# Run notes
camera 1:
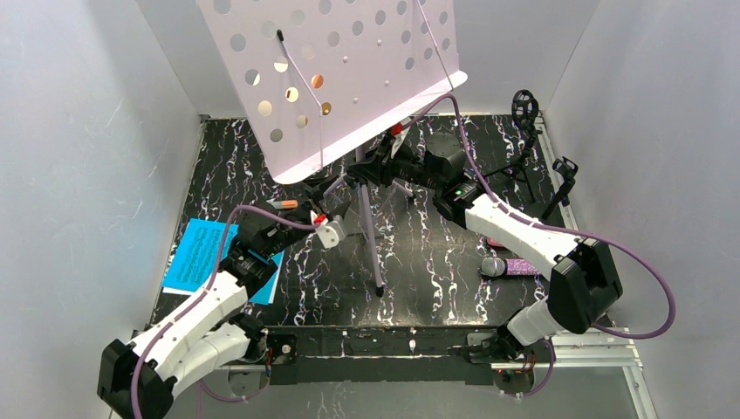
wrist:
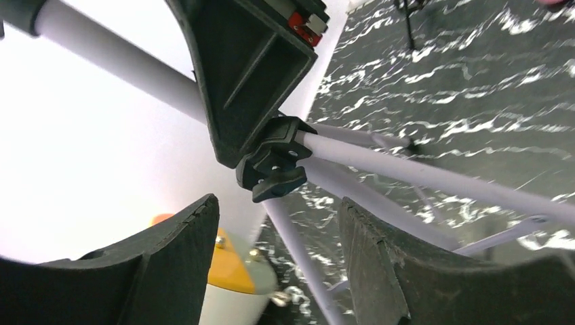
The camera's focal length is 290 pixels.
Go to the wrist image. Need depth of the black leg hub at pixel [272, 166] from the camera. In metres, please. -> 0.178 m
